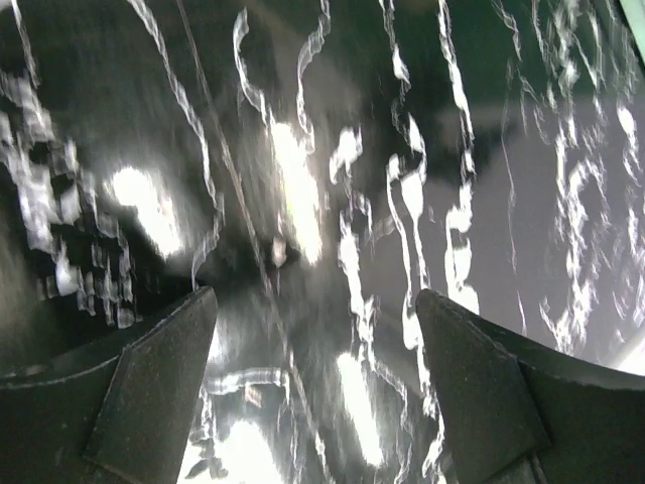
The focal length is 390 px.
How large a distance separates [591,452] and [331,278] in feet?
0.431

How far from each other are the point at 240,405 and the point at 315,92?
5.42 inches

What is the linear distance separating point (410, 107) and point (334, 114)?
0.046 metres

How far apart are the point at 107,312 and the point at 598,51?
34.3 cm

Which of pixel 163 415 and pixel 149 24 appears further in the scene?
pixel 149 24

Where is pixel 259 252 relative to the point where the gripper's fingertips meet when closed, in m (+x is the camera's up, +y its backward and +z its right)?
(0.016, -0.012, -0.025)

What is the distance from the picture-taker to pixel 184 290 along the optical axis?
14.8 cm

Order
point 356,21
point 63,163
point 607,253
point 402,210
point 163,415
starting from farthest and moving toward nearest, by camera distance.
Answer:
1. point 607,253
2. point 402,210
3. point 356,21
4. point 63,163
5. point 163,415

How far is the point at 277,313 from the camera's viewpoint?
0.565ft

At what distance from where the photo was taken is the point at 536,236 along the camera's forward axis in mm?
279

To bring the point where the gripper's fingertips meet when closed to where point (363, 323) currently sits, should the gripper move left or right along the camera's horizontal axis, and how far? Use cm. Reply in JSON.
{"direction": "right", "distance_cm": 2.2}

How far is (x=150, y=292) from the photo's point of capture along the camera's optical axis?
0.463 ft

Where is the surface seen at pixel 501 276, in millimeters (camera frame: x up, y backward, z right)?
(-21, -263, 119)

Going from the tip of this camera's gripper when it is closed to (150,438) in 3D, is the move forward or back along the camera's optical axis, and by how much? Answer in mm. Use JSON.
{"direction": "back", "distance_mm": 61}

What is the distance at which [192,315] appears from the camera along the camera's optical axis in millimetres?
117

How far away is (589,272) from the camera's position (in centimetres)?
33.9

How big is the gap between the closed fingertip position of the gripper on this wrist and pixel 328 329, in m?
0.046

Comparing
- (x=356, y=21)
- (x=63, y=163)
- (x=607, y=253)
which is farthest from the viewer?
(x=607, y=253)

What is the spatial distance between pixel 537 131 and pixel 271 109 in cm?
19.0

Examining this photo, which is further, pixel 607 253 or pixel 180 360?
pixel 607 253

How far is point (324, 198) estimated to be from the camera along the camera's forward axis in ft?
0.570

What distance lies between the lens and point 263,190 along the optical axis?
157mm

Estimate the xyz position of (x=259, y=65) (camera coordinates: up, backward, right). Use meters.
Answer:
(0.068, -0.146, -0.024)

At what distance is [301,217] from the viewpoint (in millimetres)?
169

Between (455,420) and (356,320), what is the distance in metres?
0.091

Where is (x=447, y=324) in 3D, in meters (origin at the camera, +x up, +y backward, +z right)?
(-0.023, -0.116, 0.037)
